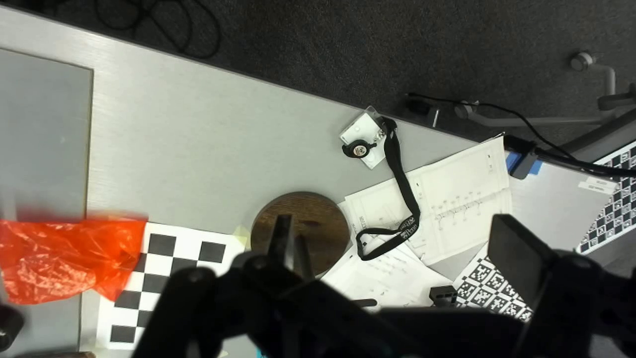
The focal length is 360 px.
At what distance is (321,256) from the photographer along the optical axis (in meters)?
0.640

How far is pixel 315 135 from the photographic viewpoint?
1.849 feet

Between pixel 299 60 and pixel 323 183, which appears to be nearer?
pixel 323 183

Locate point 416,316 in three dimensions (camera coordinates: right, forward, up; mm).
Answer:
(25, 95, -36)

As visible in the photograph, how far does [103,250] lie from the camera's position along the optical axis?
0.569m

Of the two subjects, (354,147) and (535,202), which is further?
(535,202)

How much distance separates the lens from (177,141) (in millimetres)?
539

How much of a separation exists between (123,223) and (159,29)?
0.823m

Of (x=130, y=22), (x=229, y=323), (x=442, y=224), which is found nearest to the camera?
(x=229, y=323)

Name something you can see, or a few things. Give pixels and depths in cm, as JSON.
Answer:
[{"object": "table", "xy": [188, 129], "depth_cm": 53.4}, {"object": "black lanyard", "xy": [402, 179], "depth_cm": 60.6}]

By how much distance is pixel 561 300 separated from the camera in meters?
0.091

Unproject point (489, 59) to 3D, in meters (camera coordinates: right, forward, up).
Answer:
(0.620, 1.325, 0.435)

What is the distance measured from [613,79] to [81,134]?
1.627 metres

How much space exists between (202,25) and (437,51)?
2.621 feet

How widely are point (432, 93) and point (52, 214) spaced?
3.948ft

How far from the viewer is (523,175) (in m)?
0.649

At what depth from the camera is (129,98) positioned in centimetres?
50.6

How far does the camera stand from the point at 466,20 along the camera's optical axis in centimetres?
125.7
